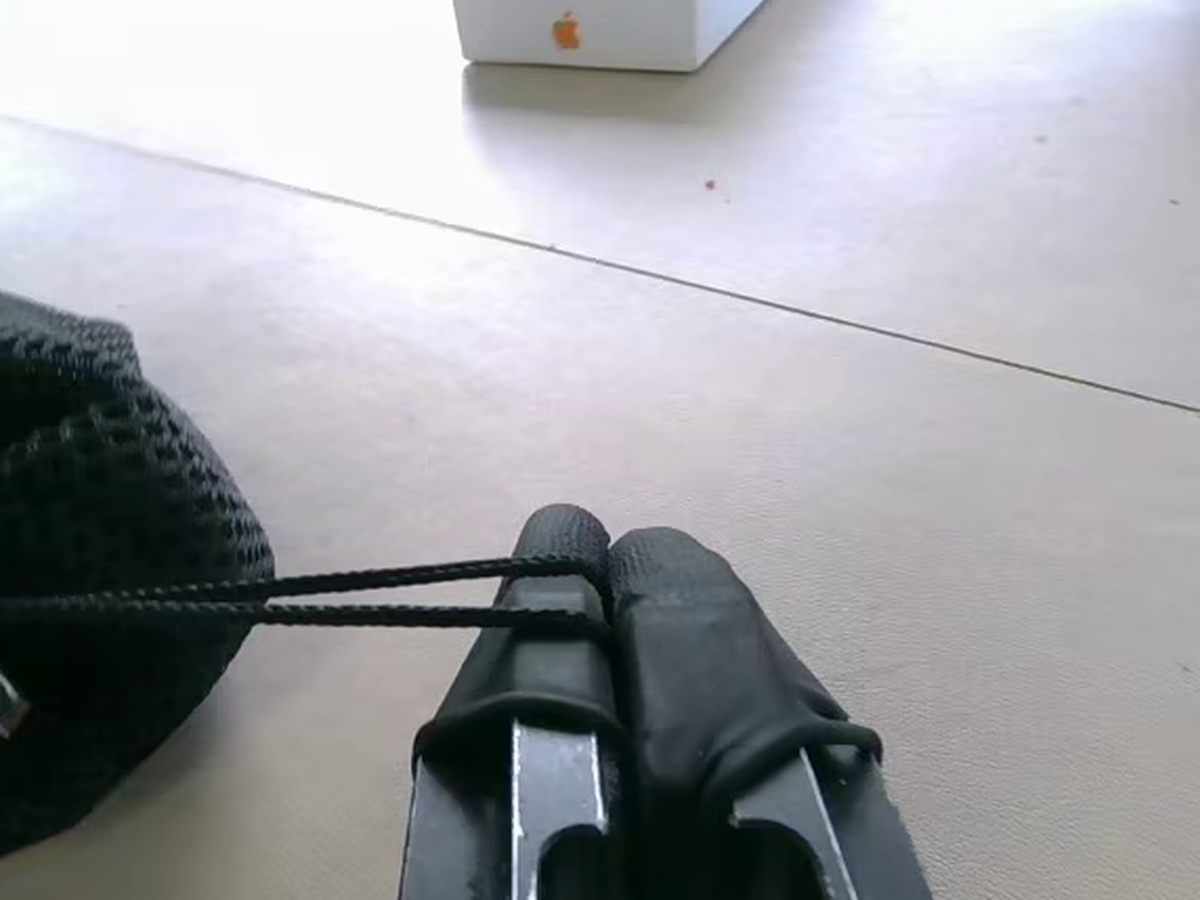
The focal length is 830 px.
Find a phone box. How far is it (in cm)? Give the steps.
Position in the image: (603, 22)
Opposite edges: (458, 31), (735, 31)
Apparent span = 735 - 458 = 277 px
True span ≈ 10.3 cm
Distance = focal length × true span / apparent span = 830 × 10.3 / 277 = 30.9 cm
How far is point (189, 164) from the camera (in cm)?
31.2
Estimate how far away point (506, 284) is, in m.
0.22
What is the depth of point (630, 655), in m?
0.07
